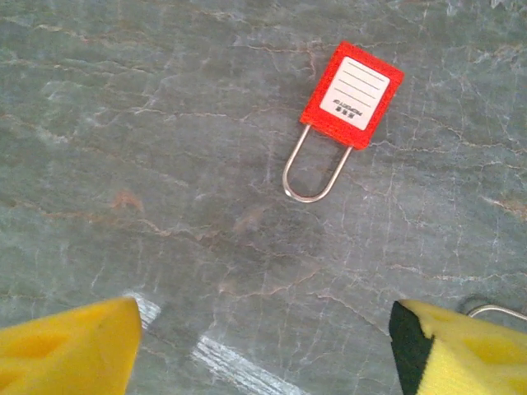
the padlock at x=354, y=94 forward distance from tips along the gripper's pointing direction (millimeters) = 108
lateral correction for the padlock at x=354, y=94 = right
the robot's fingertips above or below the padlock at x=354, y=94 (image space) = below
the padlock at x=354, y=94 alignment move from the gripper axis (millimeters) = 47 right and 47 up
